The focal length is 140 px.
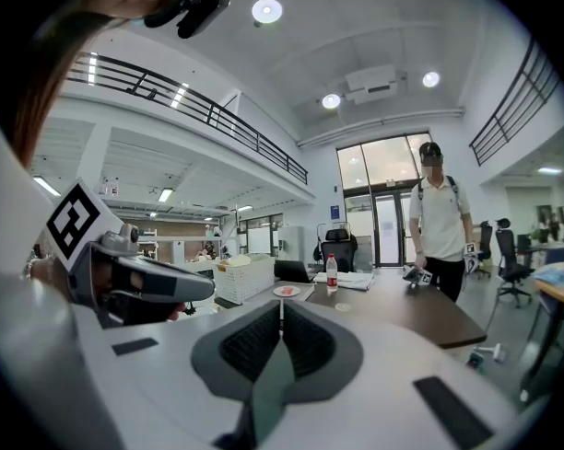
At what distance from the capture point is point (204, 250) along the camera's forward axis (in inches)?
191.13

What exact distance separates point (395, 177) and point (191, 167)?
5.392 m

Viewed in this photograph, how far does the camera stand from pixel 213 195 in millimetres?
3939

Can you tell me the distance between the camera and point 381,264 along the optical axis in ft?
11.854

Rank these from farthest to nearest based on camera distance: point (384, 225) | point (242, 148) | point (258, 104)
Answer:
point (384, 225)
point (258, 104)
point (242, 148)

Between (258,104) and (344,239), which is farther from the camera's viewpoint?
(258,104)

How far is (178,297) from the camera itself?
11.0cm

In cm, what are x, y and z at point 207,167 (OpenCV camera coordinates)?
(-136.5, -106.2, 230.3)

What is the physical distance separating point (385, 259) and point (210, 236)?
15.124 feet

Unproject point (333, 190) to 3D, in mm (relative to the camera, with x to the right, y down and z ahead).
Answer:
(1685, -1166, 4380)

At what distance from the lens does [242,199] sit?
4557mm

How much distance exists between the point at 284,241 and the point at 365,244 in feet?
8.492

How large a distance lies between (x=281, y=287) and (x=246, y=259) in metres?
0.276

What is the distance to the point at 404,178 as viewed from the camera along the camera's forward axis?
333.2cm

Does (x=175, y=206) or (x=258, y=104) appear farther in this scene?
(x=258, y=104)

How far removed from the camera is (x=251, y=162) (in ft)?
8.287

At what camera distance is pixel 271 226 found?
5.734 m
